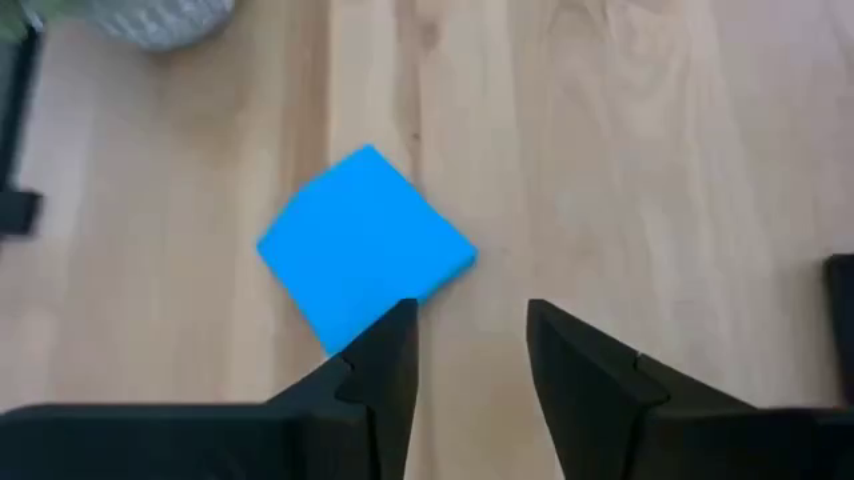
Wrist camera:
**Question:** Should the hand be moved left or right to match up with the green spiky plant?
**Answer:** left

**Question:** Forward gap along the gripper's pointing direction between gripper tips and the green spiky plant? In centimeters, please.
**Answer:** 19.3 centimetres

**Question:** In the wrist cam, what up/down offset separates the end effector's pointing axis from the green spiky plant? In centimeters, please.
**Answer:** up by 8.4 centimetres

